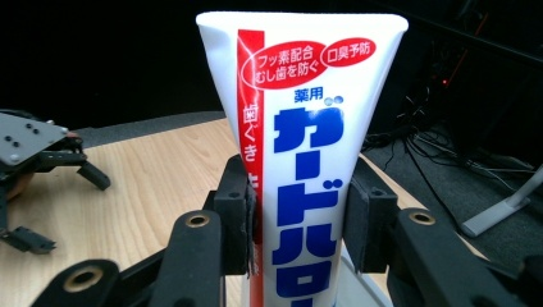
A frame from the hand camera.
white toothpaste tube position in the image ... <301, 154>
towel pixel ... no towel in this image
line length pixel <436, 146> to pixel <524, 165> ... 55.2 centimetres
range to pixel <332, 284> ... 9.6 centimetres
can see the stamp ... no
